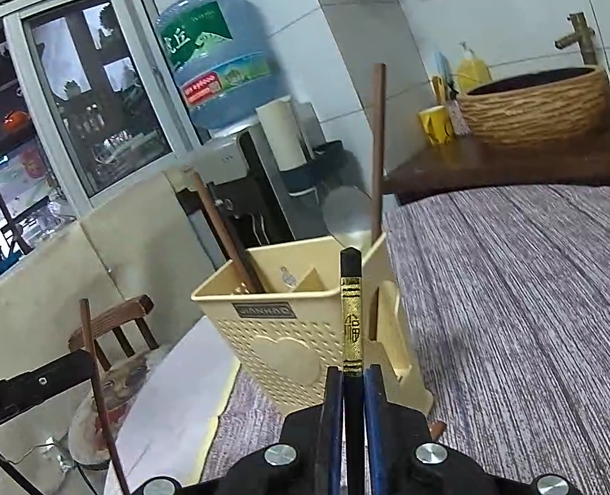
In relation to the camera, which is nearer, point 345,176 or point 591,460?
point 591,460

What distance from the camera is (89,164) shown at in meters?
1.006

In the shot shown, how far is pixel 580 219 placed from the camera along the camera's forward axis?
423mm

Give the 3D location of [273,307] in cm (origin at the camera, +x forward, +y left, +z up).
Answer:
(23.6, 1.9, -3.6)

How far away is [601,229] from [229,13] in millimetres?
945

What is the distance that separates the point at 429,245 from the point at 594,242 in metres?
0.230

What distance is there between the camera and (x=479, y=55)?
3.299 feet

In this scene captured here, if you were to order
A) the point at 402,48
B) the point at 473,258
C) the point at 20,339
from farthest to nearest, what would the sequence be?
the point at 402,48 → the point at 20,339 → the point at 473,258

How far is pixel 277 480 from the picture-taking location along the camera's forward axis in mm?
67

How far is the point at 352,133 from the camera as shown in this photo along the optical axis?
1008 mm

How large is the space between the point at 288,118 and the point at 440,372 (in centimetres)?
69.9

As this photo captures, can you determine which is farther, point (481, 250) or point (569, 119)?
point (569, 119)

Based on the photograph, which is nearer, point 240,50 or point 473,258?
point 473,258

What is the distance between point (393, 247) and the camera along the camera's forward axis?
57.5 cm

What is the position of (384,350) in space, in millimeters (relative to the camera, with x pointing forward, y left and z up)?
(236, -49, -64)

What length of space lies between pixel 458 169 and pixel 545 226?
379 millimetres

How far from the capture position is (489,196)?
603 millimetres

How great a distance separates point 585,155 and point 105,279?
1.165 m

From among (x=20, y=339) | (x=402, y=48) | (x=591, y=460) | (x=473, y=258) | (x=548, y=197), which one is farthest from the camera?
(x=402, y=48)

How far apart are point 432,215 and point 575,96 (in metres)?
0.398

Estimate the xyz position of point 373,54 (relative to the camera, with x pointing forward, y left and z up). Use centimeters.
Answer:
(98.3, -17.4, 53.7)

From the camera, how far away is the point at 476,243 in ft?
1.590

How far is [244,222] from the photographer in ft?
3.519
